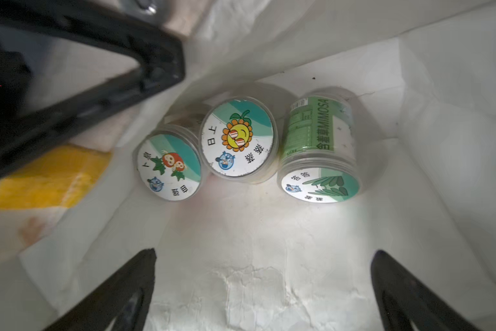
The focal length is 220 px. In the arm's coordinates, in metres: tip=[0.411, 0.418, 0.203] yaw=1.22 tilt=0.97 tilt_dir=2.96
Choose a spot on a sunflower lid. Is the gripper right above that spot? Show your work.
Sunflower lid: pixel (238, 127)
Where the gripper would land: (299, 264)
Offset right in the picture: about -0.045 m
Offset up in the picture: about 0.108 m
Picture right, in the arm's axes = (cos(yaw), sin(yaw)) = (cos(1.22), sin(1.22)) = (0.344, 0.939)
Picture up, in the arm's axes = (-sin(yaw), cos(yaw)) = (-0.939, 0.344)
Move = offset right * picture right + offset up * picture up = -0.045 * (0.344, 0.939) + 0.108 * (-0.939, 0.344) = (-0.117, -0.005) m
New position = tip + move = (0.411, 0.418) + (-0.117, -0.005) = (0.294, 0.413) m
Length of the move = sqrt((-0.117)^2 + (-0.005)^2) = 0.117 m
Lined up (within 0.02 m)? 0.117 >= 0.02, so no
